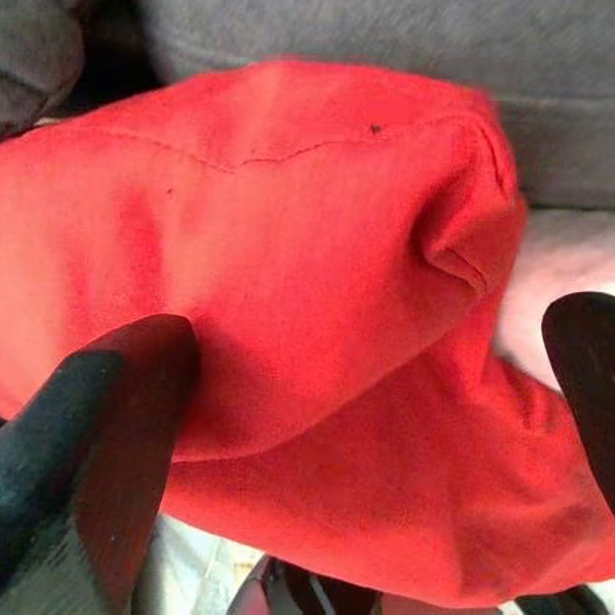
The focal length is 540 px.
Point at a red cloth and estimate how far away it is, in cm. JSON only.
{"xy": [327, 213], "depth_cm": 8.7}
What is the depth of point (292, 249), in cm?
9.2
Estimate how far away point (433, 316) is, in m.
0.089
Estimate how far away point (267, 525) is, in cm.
11.5
